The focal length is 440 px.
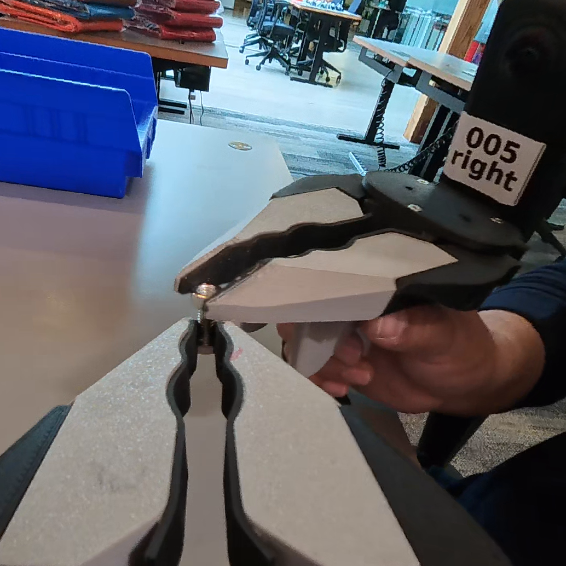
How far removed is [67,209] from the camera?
0.417 meters

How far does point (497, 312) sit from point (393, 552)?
295 mm

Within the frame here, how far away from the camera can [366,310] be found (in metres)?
0.158

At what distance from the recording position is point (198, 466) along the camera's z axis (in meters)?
0.213

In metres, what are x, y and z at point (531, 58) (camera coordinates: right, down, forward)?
(0.087, -0.078, 0.198)

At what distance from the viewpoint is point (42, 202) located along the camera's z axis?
1.363 ft

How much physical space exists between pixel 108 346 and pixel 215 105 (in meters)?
4.202

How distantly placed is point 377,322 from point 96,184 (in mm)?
370

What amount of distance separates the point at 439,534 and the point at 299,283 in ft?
0.290

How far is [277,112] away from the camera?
4.481 meters

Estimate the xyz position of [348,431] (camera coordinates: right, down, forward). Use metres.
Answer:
(0.013, 0.030, 0.088)

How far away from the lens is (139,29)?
5.639ft

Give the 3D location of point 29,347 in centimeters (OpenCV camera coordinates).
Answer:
(-15.9, 4.0, 25.1)

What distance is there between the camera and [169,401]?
0.298 feet

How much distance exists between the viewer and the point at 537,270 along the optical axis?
1.283 ft

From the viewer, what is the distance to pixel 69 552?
55 millimetres
